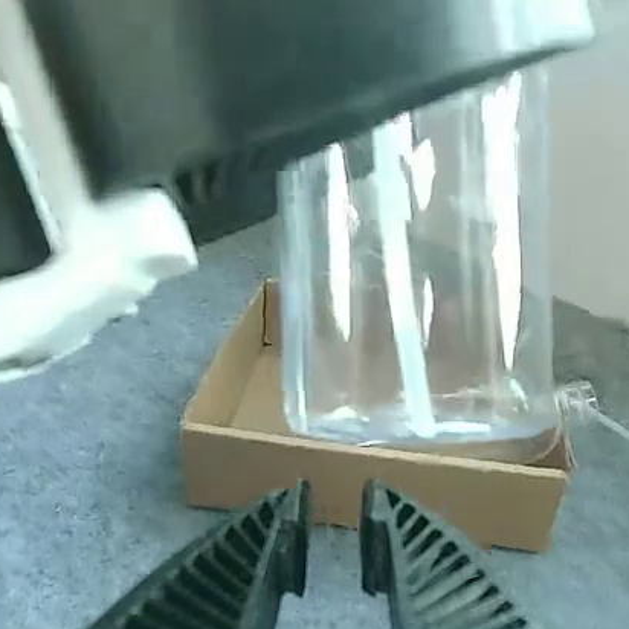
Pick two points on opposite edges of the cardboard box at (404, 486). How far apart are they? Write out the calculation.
True size ≈ 15.3 cm
Endpoints: (204, 378), (519, 548)
Size in the image = √((519 − 204)² + (548 − 378)²) = 358 px
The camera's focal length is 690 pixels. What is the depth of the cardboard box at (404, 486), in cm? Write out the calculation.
Distance from the camera = focal length × true size ÷ size in the image = 690 × 15.3 ÷ 358 = 29.5 cm
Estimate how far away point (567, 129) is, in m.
0.464
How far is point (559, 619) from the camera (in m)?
0.257
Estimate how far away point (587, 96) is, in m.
0.448
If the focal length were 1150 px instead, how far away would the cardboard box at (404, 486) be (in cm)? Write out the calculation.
Distance from the camera = focal length × true size ÷ size in the image = 1150 × 15.3 ÷ 358 = 49.1 cm
